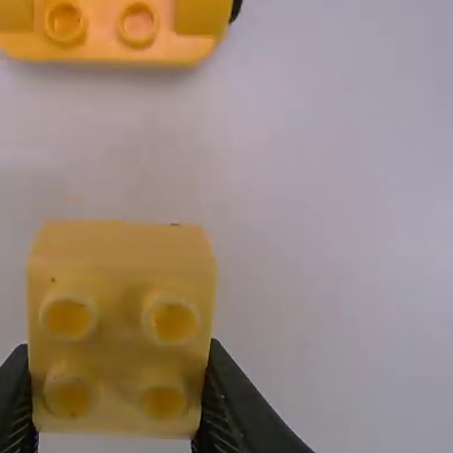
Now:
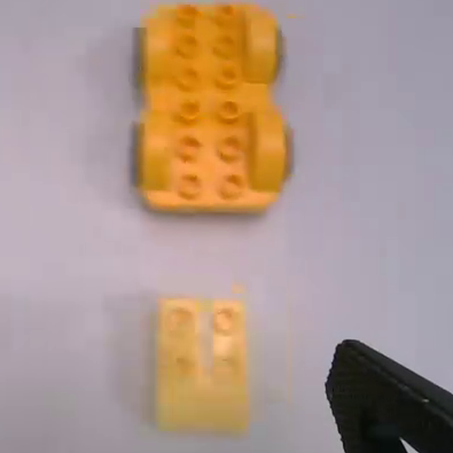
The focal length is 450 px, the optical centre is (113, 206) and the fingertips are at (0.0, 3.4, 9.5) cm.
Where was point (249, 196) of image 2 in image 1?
[168, 43]
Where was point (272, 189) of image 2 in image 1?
[206, 33]
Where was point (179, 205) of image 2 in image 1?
[49, 58]
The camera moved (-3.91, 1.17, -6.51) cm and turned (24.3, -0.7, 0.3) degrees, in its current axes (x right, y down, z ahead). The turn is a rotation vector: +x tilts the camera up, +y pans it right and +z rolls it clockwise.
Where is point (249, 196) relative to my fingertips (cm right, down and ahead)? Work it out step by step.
Same point in image 1: (168, 43)
Lens distortion: small
Without the rotation = (168, 43) rotated by (-24.3, 0.7, -0.3) degrees = (170, 240)
Shift in x = 170 - 249 = -79 px
Pixels from centre = 170 - 113 = 57 px
Depth = (focal length * move right - pixels from centre * move ahead) / shift = (450 * (-3.91) - 57 * (-6.51)) / (-79) = (-1759.5 - (-371.07)) / (-79) = -1388.43 / (-79) = 17.6 cm
Right of the camera = (x - centre x) * depth / focal length = (249 - 113) * 17.6 / 450 = 5.3 cm
Down from the camera = (y - centre y) * depth / focal length = (196 - 206) * 17.6 / 450 = -0.4 cm
Offset = (right, down, depth) - fingertips = (5.3, -0.4, 17.6) - (0.0, 3.4, 9.5) = (5.3, -3.8, 8.1) cm
Is that point where the fingertips would close? no
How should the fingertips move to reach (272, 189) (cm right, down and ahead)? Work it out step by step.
Same point in image 1: (206, 33)
Lens distortion: small
Without the rotation = (206, 33) rotated by (-24.3, 0.7, -0.3) degrees = (205, 231)
Shift in x = 205 - 272 = -67 px
Pixels from centre = 205 - 113 = 92 px
Depth = (focal length * move right - pixels from centre * move ahead) / shift = (450 * (-3.91) - 92 * (-6.51)) / (-67) = (-1759.5 - (-598.92)) / (-67) = -1160.58 / (-67) = 17.3 cm
Right of the camera = (x - centre x) * depth / focal length = (272 - 113) * 17.3 / 450 = 6.1 cm
Down from the camera = (y - centre y) * depth / focal length = (189 - 206) * 17.3 / 450 = -0.7 cm
Offset = (right, down, depth) - fingertips = (6.1, -0.7, 17.3) - (0.0, 3.4, 9.5) = (6.1, -4.1, 7.8) cm
Is that point where the fingertips would close? no
